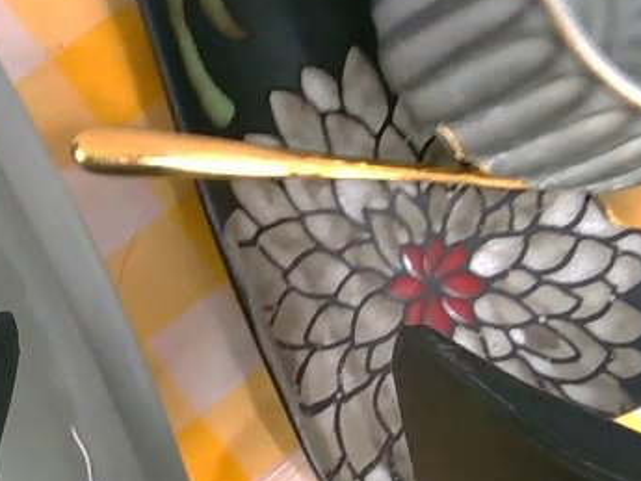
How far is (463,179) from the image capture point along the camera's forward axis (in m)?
0.21

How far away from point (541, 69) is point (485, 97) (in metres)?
0.02

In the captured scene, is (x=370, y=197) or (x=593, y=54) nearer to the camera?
(x=593, y=54)

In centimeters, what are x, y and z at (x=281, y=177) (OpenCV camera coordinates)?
(-1.1, -1.6, 19.0)

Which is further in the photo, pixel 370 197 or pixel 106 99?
pixel 370 197

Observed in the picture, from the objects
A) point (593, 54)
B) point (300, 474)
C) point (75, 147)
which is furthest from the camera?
point (300, 474)

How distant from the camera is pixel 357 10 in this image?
0.687ft

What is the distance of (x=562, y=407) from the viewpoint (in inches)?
4.10

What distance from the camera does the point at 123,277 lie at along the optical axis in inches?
7.60

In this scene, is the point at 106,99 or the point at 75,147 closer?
the point at 75,147

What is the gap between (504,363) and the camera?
0.22 meters

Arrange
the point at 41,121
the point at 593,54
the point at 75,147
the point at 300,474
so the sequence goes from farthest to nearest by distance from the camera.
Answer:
1. the point at 300,474
2. the point at 41,121
3. the point at 75,147
4. the point at 593,54

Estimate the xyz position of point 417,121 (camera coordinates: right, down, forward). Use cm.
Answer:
(2.4, -3.1, 19.3)

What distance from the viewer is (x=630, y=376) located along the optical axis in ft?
0.74

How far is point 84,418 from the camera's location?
0.19m

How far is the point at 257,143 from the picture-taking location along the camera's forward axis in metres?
0.18

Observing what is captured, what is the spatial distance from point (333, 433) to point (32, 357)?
0.271 ft

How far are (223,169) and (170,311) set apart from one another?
0.146 feet

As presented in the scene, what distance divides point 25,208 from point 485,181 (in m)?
0.13

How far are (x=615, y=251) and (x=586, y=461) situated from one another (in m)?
0.17

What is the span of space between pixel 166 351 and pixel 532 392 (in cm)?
11.5

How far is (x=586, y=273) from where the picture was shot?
9.12 inches

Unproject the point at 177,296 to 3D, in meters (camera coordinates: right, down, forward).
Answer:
(-0.040, 0.015, 0.198)
